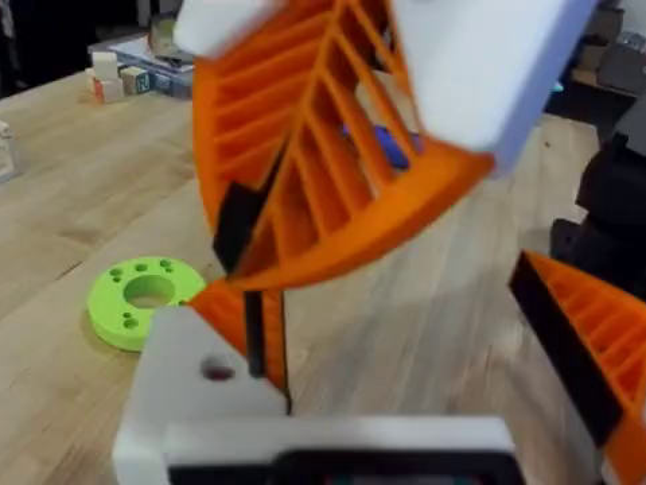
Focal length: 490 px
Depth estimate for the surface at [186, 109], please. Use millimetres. 680 mm.
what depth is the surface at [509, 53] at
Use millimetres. 97 mm.
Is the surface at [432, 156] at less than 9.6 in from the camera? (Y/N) Y.
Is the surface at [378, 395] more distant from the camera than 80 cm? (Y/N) N.
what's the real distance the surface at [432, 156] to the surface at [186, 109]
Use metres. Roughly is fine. 0.63 m.
